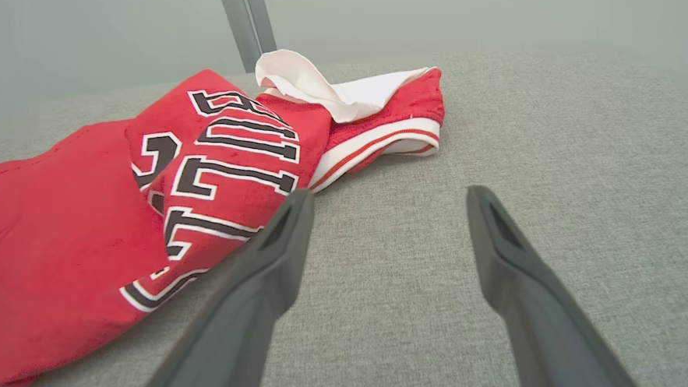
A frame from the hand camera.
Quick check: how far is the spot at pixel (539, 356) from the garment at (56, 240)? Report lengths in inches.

10.3

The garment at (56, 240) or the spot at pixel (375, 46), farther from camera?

spot at pixel (375, 46)

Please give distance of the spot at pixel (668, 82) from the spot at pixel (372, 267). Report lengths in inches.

13.3

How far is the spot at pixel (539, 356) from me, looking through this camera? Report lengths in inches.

2.6

